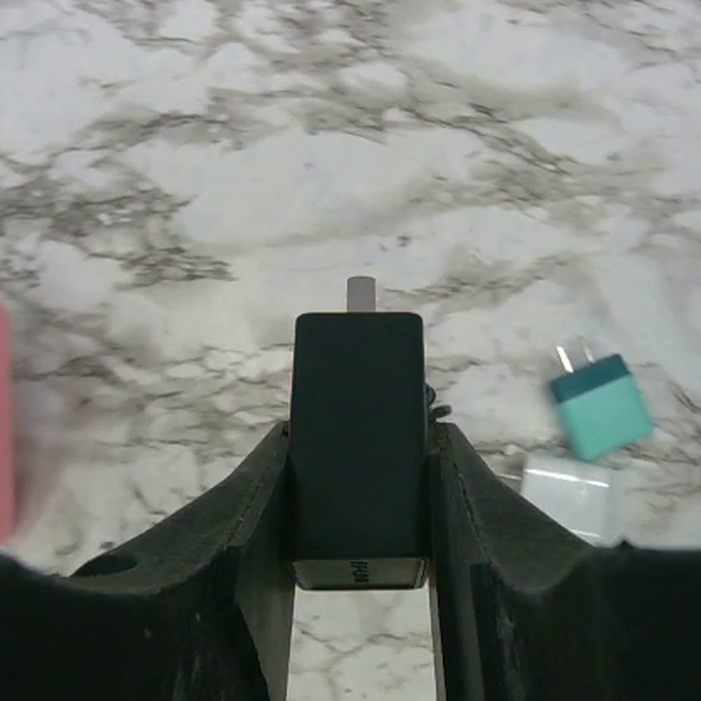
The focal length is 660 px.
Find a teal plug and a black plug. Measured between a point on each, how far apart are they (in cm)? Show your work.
Teal plug: pixel (602, 413), depth ≈ 33.4 cm
Black plug: pixel (356, 440), depth ≈ 12.1 cm
Offset in the image plane ≈ 11.2 cm
Depth offset = 33.4 - 12.1 = 21.3 cm
Straight-line distance = sqrt(offset in the image plane^2 + depth offset^2) = sqrt(11.2^2 + 21.3^2) = 24.1 cm
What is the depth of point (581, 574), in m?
0.040
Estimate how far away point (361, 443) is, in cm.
12.1
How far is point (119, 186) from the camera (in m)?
0.403
